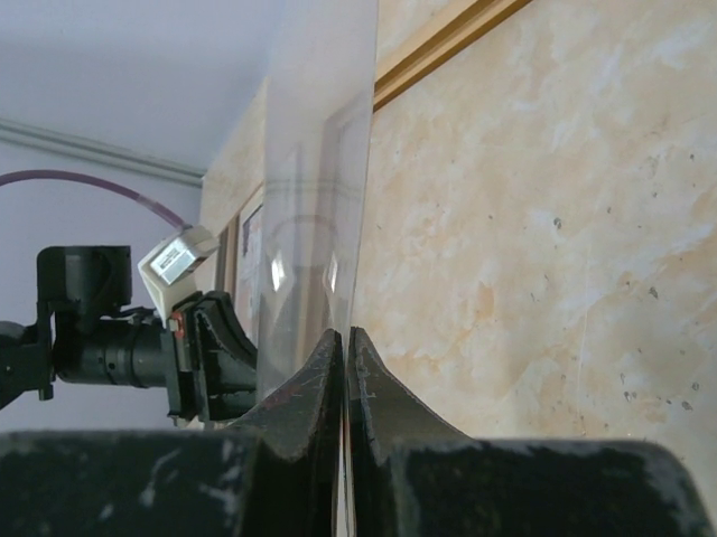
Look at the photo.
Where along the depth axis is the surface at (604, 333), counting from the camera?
~19.9cm.
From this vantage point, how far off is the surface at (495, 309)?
~25.2cm.
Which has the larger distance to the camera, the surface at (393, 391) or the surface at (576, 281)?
The surface at (576, 281).
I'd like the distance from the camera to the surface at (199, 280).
~82.6cm.
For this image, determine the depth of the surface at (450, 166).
~30.4cm.
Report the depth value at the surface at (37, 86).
~73.9cm.
